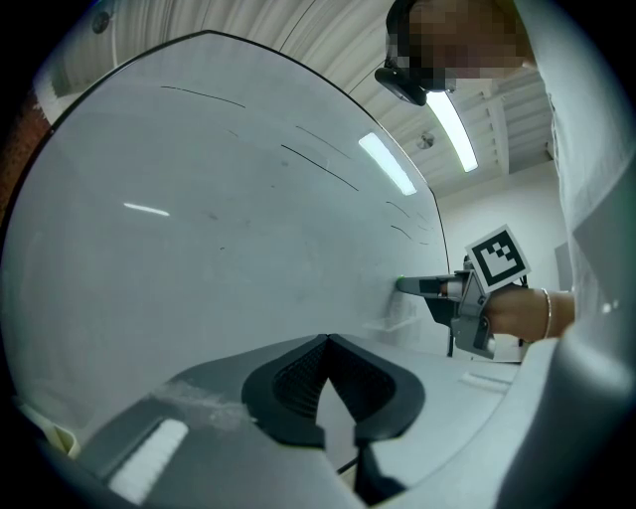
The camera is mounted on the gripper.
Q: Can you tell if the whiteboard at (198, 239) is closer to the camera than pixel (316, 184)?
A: yes
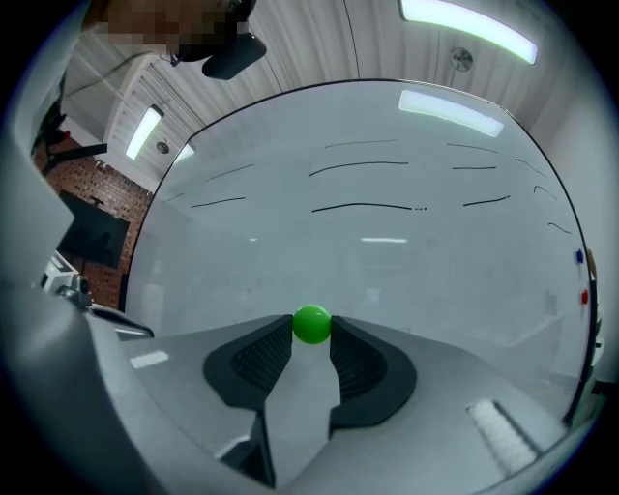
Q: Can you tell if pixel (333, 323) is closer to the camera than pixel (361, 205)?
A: yes
